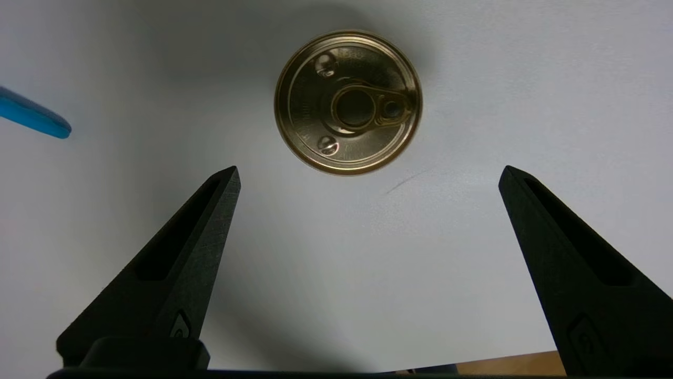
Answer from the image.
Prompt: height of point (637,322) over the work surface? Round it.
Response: 6 in

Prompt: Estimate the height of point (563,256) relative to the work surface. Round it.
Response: 5 in

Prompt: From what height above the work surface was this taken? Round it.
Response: 8 in

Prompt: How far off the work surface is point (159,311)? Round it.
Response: 6 in

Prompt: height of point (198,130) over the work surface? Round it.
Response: 0 in

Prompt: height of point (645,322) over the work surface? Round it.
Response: 6 in

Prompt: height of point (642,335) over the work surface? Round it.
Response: 6 in

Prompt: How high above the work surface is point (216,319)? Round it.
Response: 0 in

